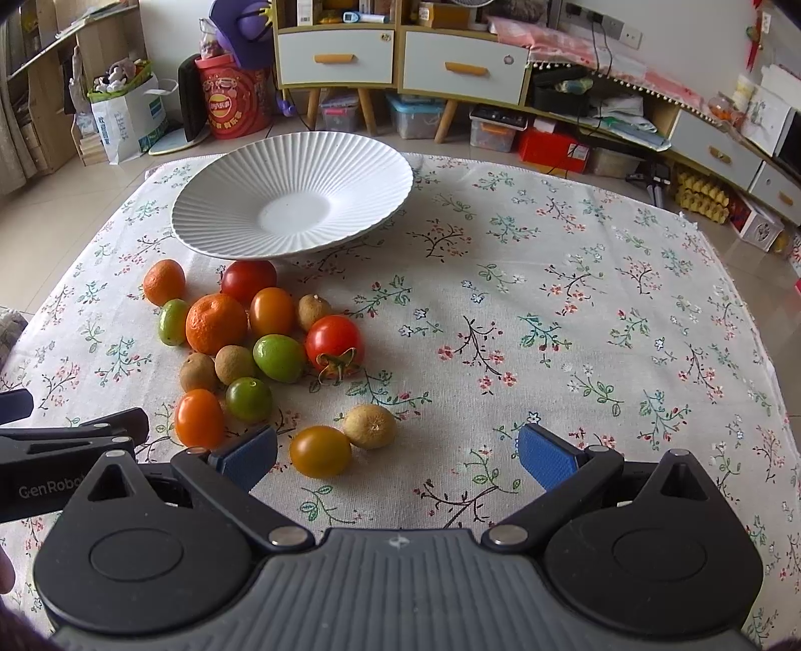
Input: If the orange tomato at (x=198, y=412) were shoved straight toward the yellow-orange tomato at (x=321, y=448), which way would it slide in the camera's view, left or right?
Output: right
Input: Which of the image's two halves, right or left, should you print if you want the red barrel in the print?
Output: left
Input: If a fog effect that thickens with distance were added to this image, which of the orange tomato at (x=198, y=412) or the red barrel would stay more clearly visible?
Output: the orange tomato
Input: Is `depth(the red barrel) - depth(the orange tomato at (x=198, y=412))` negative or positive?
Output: positive
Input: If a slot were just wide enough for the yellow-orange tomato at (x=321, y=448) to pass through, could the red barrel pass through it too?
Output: no
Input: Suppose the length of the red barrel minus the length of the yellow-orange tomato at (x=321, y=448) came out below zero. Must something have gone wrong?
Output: yes
